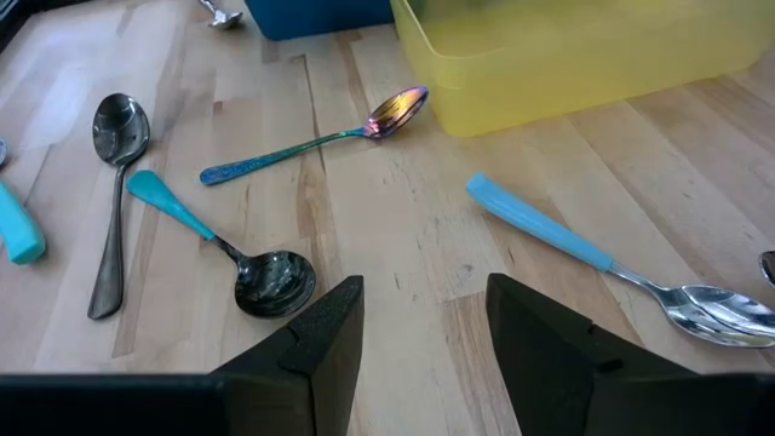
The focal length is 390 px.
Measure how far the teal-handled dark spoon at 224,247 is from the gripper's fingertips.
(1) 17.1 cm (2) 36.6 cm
(1)
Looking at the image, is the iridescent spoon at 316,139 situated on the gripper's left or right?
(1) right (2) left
(2)
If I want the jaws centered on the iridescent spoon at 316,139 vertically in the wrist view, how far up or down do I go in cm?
1.3 cm up
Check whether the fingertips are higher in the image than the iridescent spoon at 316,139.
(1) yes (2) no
(2)
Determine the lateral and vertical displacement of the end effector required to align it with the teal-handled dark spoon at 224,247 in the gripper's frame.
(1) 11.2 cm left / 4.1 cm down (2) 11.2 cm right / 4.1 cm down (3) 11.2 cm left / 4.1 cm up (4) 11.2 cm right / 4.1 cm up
(1)
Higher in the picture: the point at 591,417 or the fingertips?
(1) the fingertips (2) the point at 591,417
(1)
